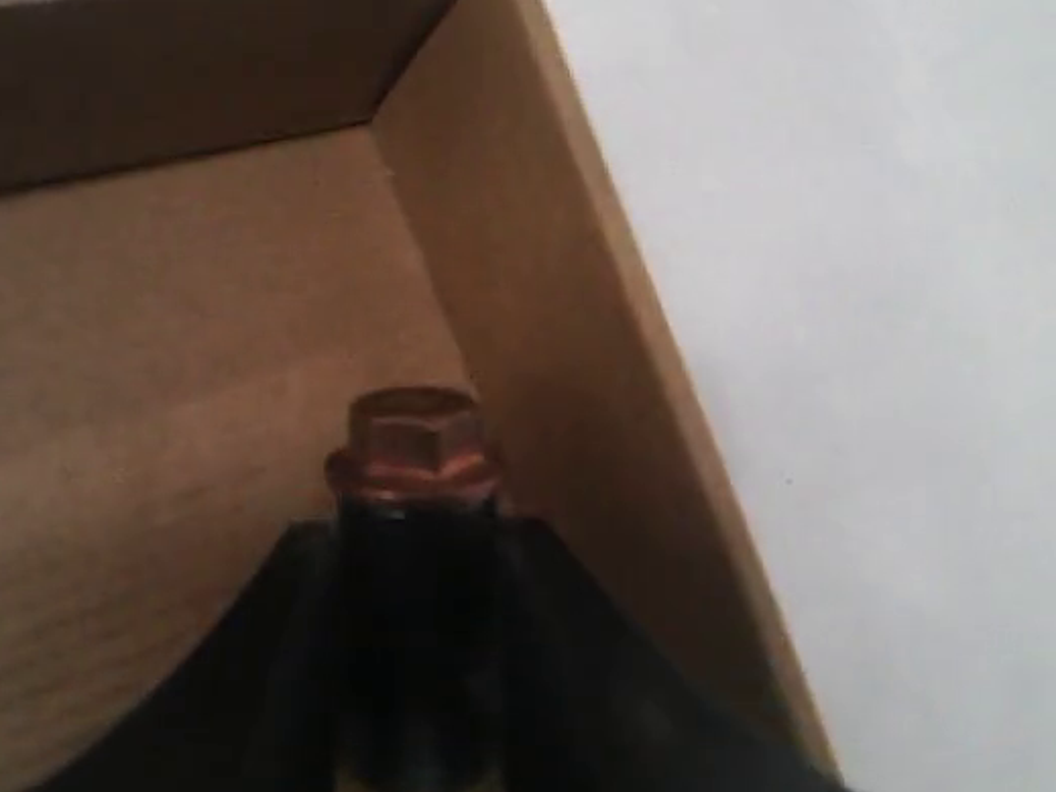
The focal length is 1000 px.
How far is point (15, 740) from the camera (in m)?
0.14
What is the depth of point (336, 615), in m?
0.10
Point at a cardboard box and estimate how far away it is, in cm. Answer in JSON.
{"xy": [245, 192], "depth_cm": 16.3}
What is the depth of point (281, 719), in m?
0.08
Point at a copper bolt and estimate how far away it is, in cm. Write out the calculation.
Location: (416, 446)
Edges: (348, 444), (487, 444)
Size in the image = 487 - 348 = 139 px
Physical size ~ 1.5 cm
Distance = focal length * physical size / size in the image = 1000 * 1.5 / 139 = 10.8 cm
